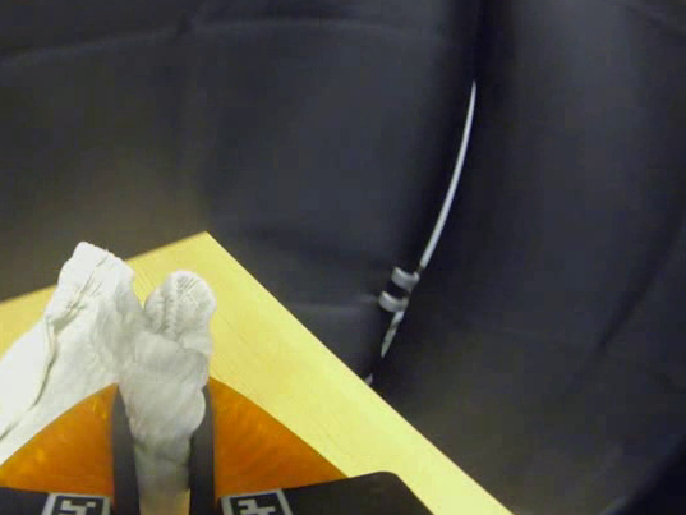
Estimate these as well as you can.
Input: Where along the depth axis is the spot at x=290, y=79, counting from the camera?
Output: Around 29.9 centimetres.
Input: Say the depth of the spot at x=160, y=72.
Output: Around 21.1 centimetres.
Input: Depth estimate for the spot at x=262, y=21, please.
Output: Around 23.8 centimetres.
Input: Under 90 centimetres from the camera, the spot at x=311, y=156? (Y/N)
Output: Y.
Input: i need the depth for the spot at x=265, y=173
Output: Around 36.5 centimetres.
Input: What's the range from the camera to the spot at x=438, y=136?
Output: Around 42.4 centimetres.
